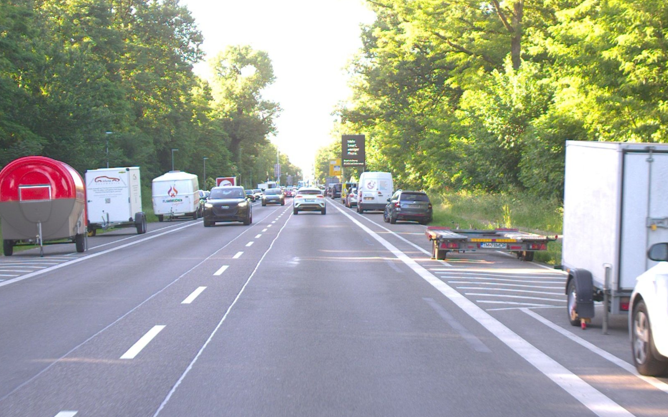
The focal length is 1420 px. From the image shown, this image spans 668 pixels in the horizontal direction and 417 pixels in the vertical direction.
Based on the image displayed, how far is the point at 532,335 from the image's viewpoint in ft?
49.9

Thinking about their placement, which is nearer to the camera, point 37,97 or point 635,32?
point 635,32

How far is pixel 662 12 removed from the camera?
3870cm

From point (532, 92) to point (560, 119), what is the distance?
1157 cm

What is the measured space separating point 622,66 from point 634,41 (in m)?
3.33

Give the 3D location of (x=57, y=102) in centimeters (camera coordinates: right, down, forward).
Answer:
(-1381, -526, 7076)

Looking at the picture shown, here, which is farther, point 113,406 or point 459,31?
point 459,31

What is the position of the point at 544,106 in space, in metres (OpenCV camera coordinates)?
(9.67, -4.67, 65.36)

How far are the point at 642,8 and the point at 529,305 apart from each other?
22290mm

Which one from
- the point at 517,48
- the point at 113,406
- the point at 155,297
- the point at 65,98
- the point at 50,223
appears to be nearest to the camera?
the point at 113,406

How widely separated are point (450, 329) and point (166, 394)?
18.1 ft

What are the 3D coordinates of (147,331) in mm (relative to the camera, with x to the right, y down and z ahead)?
(-1973, 1295, 15065)

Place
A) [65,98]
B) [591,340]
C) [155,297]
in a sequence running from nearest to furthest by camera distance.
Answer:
[591,340], [155,297], [65,98]

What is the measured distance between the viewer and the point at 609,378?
38.2 feet

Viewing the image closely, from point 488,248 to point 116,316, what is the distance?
41.4 feet

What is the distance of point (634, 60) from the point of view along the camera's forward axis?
38786mm

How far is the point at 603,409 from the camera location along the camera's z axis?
1001cm

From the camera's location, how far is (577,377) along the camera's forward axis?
11666 millimetres

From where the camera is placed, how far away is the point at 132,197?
49.7 metres

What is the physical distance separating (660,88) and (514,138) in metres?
24.3

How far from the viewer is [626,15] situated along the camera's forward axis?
41.4 m

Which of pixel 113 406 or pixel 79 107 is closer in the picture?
pixel 113 406

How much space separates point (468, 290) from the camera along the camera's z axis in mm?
21297
